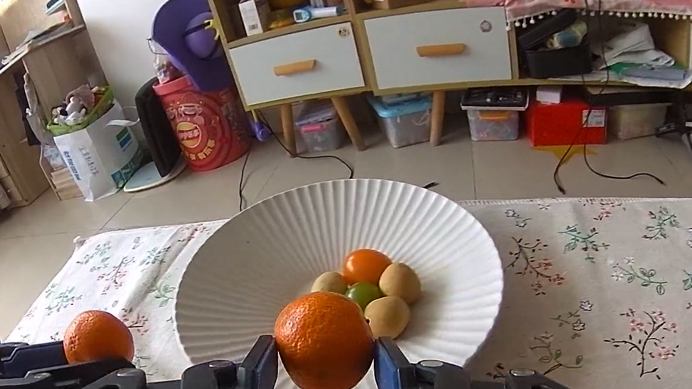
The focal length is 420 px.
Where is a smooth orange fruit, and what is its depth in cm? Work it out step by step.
Pixel: (323, 334)
Endpoints: (282, 360), (368, 325)
Size in pixels = √((368 - 282)² + (360 - 325)²) = 93 px
Actual size ≈ 3.0 cm
Distance from the camera = focal length × actual size / size in pixels = 420 × 3.0 / 93 = 13.5 cm
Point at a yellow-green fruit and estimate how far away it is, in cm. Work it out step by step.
Pixel: (398, 279)
Endpoints: (381, 274), (421, 290)
Size in pixels = √((421 - 381)² + (290 - 274)²) = 43 px
Actual size ≈ 2.6 cm
Distance from the camera = focal length × actual size / size in pixels = 420 × 2.6 / 43 = 25.4 cm
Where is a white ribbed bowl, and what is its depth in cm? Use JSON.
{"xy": [264, 259], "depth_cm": 30.7}
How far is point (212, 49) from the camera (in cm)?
111.8
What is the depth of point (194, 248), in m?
0.400
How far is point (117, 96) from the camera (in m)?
1.542
